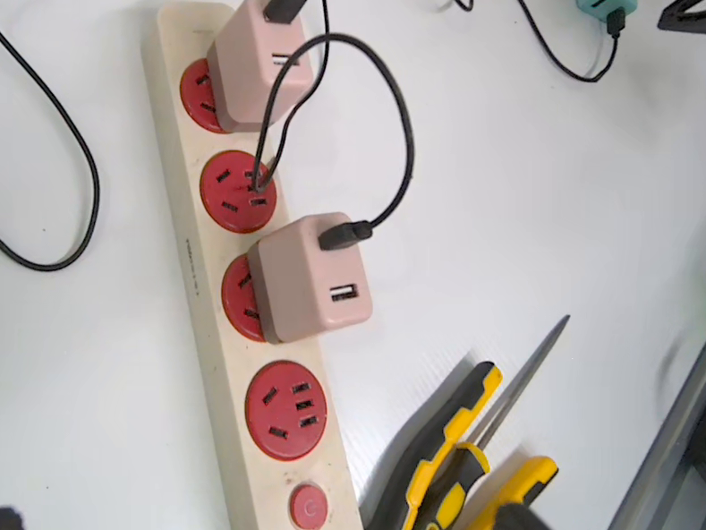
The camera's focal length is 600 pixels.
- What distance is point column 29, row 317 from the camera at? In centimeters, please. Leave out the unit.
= 22.7
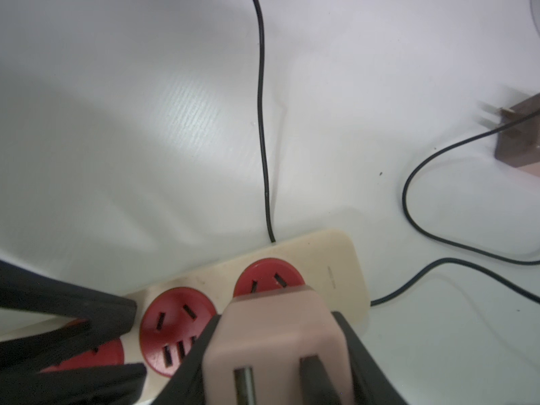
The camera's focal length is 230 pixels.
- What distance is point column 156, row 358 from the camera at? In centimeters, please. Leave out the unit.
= 10.8
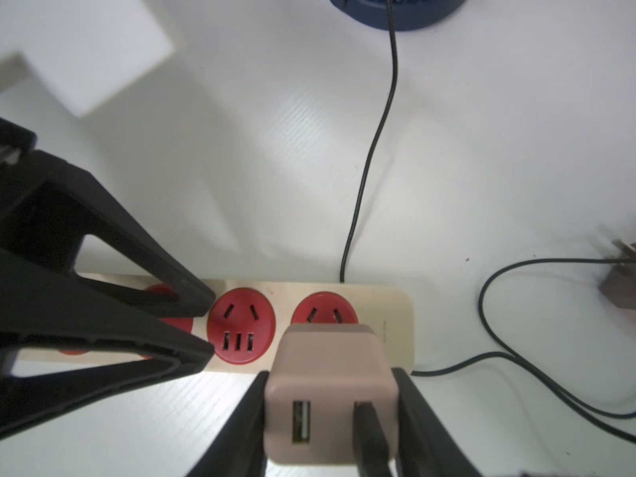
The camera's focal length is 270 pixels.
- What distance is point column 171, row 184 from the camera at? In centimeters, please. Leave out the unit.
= 19.6
